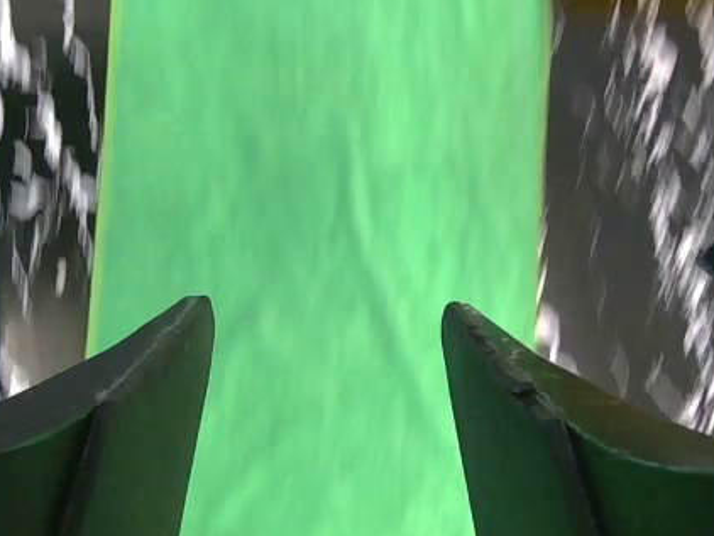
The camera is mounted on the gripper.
As far as I can tell, the point at (549, 296) is 0.464 metres from the camera.
In the real scene, the point at (21, 230) and the point at (648, 7) are separated by 0.461 metres, point to point.
Measured in 3D, the distance from the point at (549, 296) to the point at (144, 41) is 0.313 metres.
Of the point at (648, 7) and the point at (21, 230), the one farther from the camera is the point at (648, 7).
